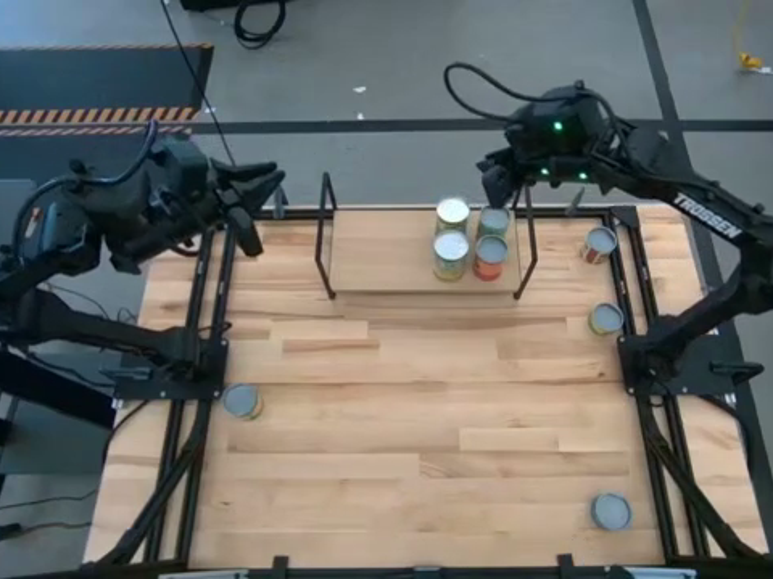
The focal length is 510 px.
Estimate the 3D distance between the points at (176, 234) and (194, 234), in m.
0.022
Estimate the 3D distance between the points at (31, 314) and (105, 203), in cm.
35.0
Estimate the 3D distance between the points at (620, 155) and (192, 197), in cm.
50.5
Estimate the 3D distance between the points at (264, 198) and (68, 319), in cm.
38.4
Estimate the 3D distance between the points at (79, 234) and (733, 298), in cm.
81.1
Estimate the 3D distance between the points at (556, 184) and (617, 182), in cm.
10.4
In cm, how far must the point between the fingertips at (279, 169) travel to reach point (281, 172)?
1.5
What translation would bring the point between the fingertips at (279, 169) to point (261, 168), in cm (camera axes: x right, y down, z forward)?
-2.1, -0.1, -0.6
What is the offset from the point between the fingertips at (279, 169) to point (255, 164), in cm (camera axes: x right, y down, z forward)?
-2.8, -0.4, -0.9
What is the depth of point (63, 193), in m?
0.492
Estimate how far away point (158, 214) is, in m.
0.569
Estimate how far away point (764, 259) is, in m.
0.639
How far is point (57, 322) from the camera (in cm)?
74.1
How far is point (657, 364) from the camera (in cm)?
92.9
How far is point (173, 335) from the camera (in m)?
0.899
